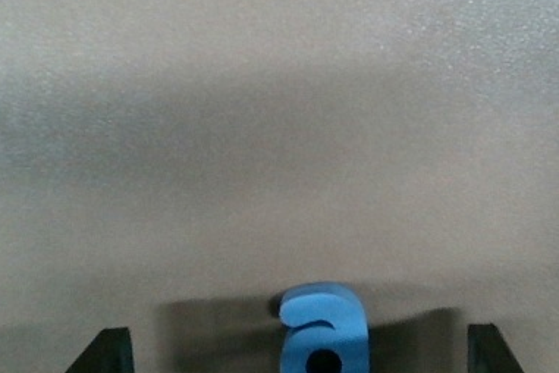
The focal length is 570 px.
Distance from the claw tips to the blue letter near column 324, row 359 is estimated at 1 cm.
